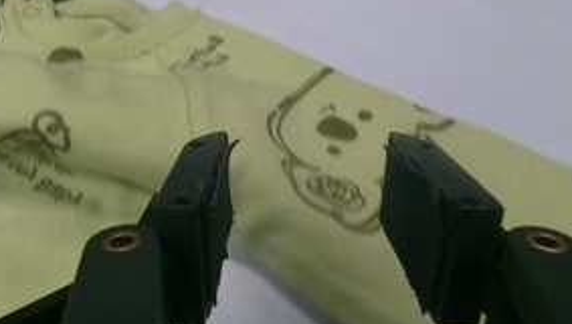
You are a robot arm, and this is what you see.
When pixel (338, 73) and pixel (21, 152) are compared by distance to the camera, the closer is pixel (21, 152).
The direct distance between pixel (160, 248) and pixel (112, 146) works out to 3.7 in.
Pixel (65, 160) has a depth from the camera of 6.1 in.
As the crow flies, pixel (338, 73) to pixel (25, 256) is 5.4 in.
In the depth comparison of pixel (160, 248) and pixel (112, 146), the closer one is pixel (160, 248).
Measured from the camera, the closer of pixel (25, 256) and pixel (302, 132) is pixel (25, 256).
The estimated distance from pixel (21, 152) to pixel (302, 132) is 4.2 in.
